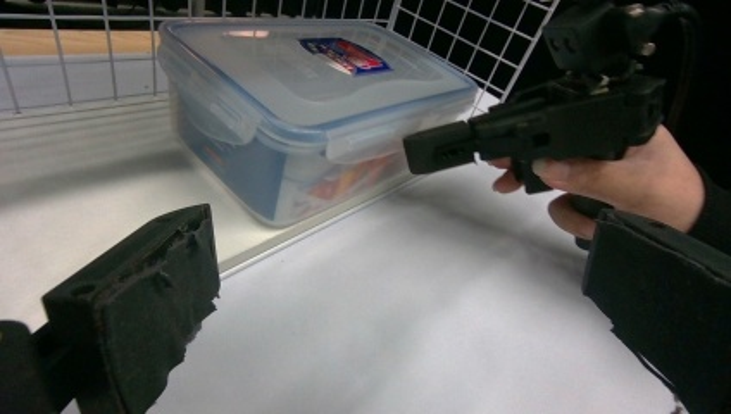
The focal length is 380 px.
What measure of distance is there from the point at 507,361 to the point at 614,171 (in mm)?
121

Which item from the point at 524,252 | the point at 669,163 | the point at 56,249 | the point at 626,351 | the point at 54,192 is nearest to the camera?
the point at 56,249

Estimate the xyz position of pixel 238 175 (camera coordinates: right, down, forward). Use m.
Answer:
(-0.070, -0.018, 0.207)

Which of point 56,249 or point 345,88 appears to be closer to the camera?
point 56,249

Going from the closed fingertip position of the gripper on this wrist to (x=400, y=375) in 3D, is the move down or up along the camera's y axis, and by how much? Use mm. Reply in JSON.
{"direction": "down", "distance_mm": 74}

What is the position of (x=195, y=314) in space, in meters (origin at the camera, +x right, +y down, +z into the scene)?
(-0.035, 0.022, 0.077)

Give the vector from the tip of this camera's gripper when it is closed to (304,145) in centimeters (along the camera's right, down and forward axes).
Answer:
(-3.9, -3.7, 6.4)

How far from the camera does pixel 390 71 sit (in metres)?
0.251

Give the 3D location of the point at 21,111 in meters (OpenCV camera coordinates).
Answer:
(-0.203, -0.057, 0.219)

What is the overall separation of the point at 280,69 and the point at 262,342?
14.6 centimetres

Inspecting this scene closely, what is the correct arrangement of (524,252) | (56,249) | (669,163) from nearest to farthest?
(56,249), (669,163), (524,252)

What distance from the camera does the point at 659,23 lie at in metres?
0.182

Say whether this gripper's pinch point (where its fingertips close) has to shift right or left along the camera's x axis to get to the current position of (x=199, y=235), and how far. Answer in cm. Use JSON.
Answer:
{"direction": "left", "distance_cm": 4.4}

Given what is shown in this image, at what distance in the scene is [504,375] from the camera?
0.198 metres

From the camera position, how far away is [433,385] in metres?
0.181

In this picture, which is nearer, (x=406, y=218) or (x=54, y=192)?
(x=54, y=192)

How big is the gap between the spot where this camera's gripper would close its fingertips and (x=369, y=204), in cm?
16.0

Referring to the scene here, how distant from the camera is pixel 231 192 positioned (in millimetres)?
220

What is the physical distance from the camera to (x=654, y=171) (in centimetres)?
20.7

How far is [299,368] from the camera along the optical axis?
0.169 meters

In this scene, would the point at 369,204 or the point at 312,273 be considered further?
the point at 369,204

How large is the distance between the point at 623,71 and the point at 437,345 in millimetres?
174

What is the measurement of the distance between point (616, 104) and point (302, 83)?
0.536ft

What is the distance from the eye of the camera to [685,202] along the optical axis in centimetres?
20.8

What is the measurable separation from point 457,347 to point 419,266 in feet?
0.184

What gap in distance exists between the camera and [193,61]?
7.65 inches

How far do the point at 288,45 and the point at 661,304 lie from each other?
23.2 centimetres
